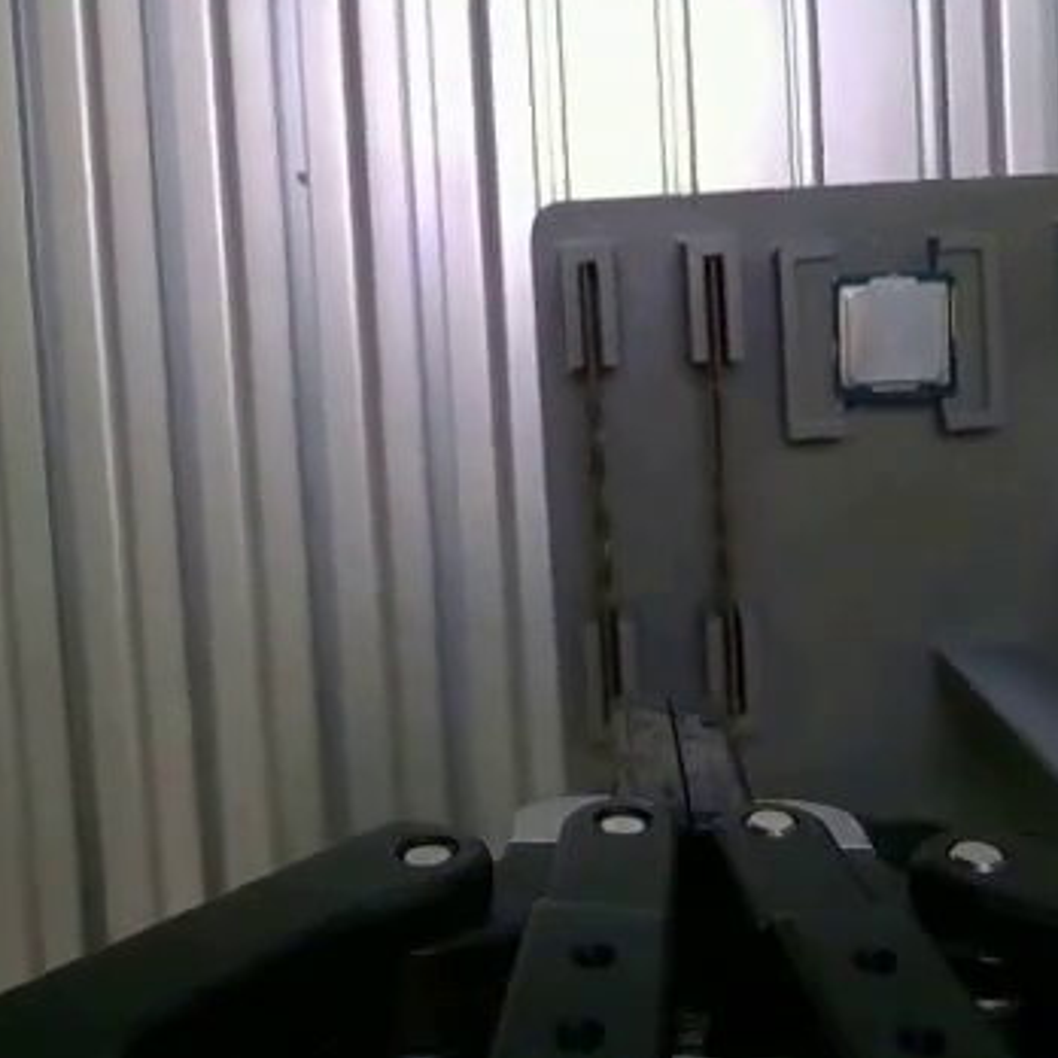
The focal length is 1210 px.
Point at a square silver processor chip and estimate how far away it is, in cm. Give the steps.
Pixel: (895, 317)
Opposite edges: (895, 275), (895, 396)
Apparent size = 396 - 275 = 121 px
True size ≈ 3.6 cm
Depth = focal length * true size / apparent size = 1210 * 3.6 / 121 = 36.0 cm
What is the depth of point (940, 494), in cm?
36.7
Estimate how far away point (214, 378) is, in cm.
37.0
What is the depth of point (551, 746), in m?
0.376
